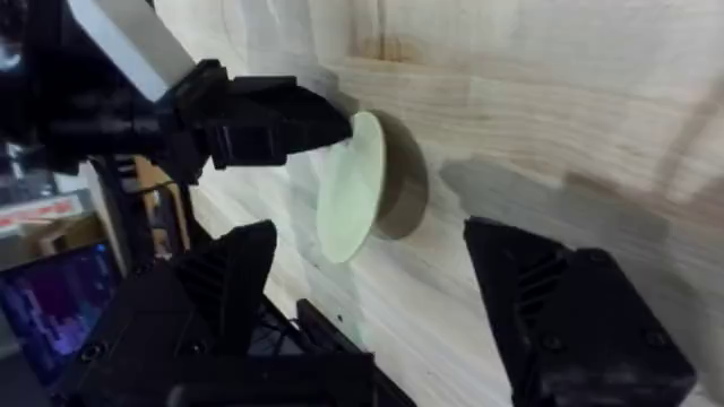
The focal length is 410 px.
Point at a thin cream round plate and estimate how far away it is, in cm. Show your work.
Position in the image: (353, 179)
Endpoints: (338, 262), (365, 112)
Size in the image = √((365 − 338)² + (262 − 112)²) = 152 px
Physical size ≈ 11.3 cm
Depth = focal length × physical size / size in the image = 410 × 11.3 / 152 = 30.5 cm
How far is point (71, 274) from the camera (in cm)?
154.8
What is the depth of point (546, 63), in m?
0.20
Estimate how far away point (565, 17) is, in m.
0.18
